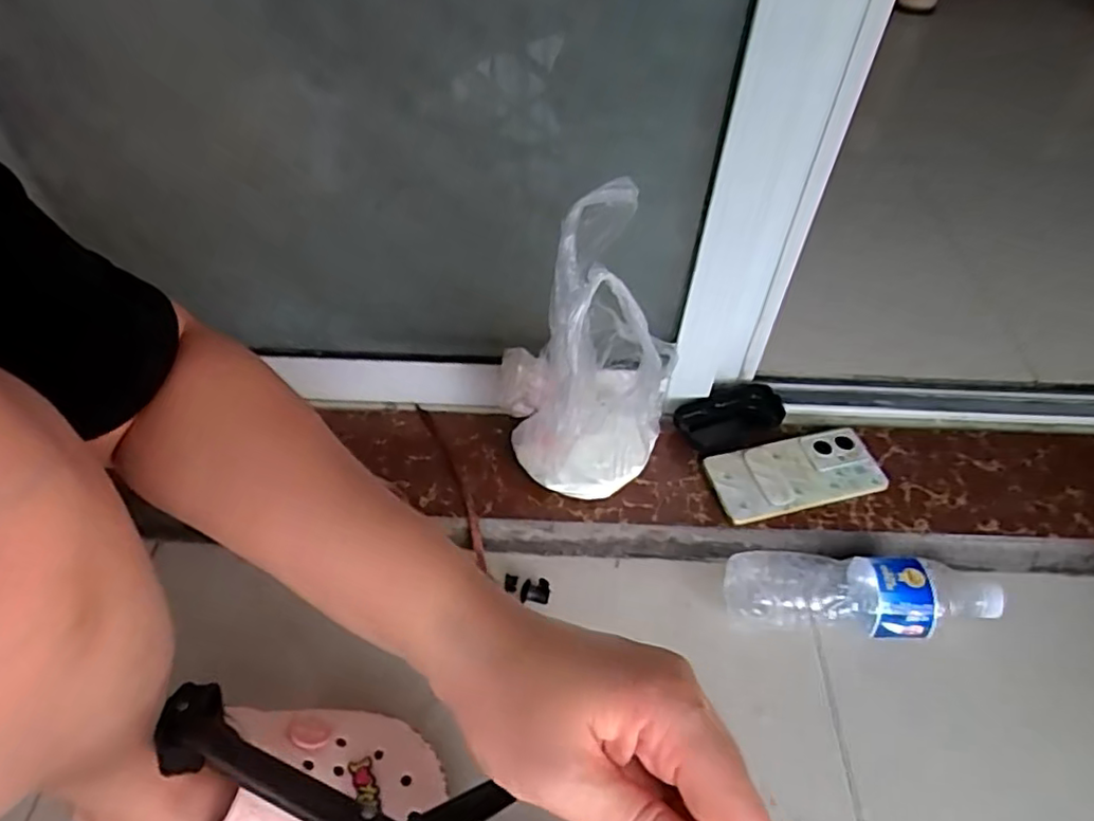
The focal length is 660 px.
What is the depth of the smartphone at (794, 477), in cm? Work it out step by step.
Edges: (714, 493), (873, 457)
Physical size across the line of sight ~ 15.6 cm
Apparent size = sqrt((873 - 714)**2 + (493 - 457)**2) = 163 px
Distance from the camera = focal length * physical size / apparent size = 660 * 15.6 / 163 = 63.2 cm
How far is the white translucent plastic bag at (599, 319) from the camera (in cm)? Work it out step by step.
Edges: (630, 179), (561, 495)
Physical size across the line of sight ~ 26.9 cm
Apparent size = sqrt((630 - 561)**2 + (495 - 179)**2) = 323 px
Distance from the camera = focal length * physical size / apparent size = 660 * 26.9 / 323 = 55.0 cm
